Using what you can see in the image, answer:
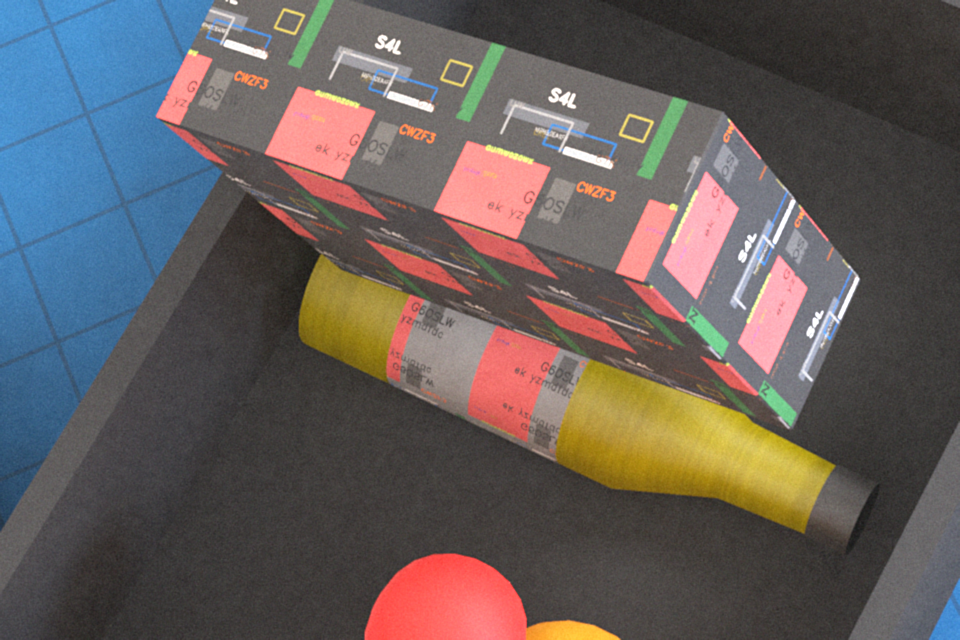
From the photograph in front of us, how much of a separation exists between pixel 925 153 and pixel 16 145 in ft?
1.25

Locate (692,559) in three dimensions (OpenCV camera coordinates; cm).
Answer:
(8.3, 9.3, 117.9)

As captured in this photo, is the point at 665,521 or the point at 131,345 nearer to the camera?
the point at 131,345

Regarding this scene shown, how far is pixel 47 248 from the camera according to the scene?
1264mm

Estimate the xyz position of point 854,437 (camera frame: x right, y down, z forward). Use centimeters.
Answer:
(14.8, 4.6, 119.2)

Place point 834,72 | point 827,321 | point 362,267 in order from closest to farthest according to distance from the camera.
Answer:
1. point 827,321
2. point 362,267
3. point 834,72

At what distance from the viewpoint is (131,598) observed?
1196 mm

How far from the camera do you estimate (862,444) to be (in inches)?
46.85

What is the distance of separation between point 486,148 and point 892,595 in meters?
0.21

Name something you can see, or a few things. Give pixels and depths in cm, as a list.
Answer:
- bottle [581,408]: 114.8 cm

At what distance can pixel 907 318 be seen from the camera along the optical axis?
47.60 inches

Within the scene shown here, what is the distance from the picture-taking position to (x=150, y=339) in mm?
1110

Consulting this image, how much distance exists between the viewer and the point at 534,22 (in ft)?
4.20

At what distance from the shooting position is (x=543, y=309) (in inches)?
42.05

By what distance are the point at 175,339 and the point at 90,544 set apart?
0.08 metres

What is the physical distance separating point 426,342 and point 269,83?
6.46 inches

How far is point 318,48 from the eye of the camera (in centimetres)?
103.6

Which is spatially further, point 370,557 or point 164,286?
point 370,557
